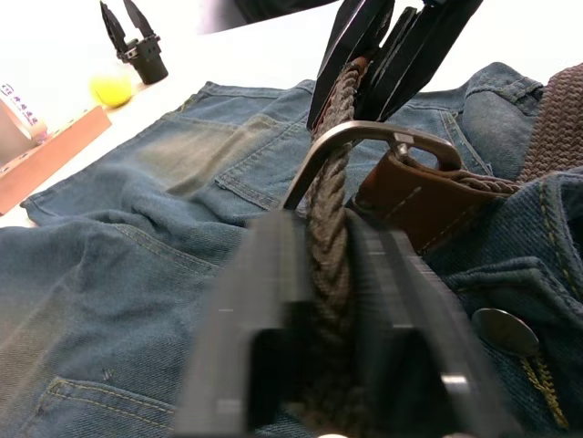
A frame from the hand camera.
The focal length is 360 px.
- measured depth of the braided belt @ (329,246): 7.1cm
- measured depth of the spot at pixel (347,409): 6.7cm
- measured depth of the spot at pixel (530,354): 10.1cm
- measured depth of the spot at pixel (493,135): 22.1cm
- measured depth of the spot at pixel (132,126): 51.8cm
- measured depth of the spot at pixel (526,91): 23.4cm
